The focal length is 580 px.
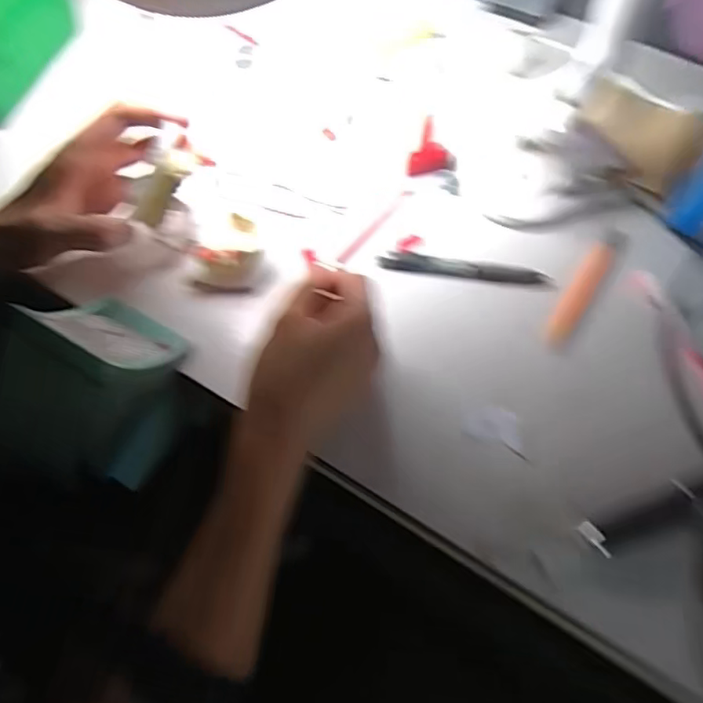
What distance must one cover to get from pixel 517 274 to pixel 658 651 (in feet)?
0.859

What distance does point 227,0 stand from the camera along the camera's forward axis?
1.008 ft

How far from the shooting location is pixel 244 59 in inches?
21.96

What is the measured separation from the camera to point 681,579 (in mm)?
348

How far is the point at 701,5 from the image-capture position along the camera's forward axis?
0.426 m

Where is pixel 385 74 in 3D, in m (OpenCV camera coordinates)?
(0.031, -0.256, 0.539)

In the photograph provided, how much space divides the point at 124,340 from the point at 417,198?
259mm

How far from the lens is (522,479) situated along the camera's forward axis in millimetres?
380

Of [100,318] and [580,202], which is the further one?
[580,202]

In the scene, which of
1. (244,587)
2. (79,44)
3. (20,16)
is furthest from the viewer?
(79,44)

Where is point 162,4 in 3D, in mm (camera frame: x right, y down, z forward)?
(-102, -187, 315)

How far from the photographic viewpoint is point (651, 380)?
417 millimetres

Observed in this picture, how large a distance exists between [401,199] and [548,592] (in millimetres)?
312

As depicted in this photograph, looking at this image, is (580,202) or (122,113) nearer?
(122,113)

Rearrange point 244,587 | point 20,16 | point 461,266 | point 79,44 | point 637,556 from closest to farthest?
point 244,587, point 637,556, point 461,266, point 20,16, point 79,44

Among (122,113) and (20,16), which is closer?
(122,113)

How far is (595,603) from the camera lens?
343 mm

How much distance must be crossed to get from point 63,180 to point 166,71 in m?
0.290

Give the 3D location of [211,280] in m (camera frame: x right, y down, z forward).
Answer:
(-0.105, -0.053, 0.439)

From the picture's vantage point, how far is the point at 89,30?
580 mm

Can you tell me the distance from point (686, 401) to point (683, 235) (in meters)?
0.147

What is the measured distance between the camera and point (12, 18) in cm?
49.1

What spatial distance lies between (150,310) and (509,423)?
10.63 inches
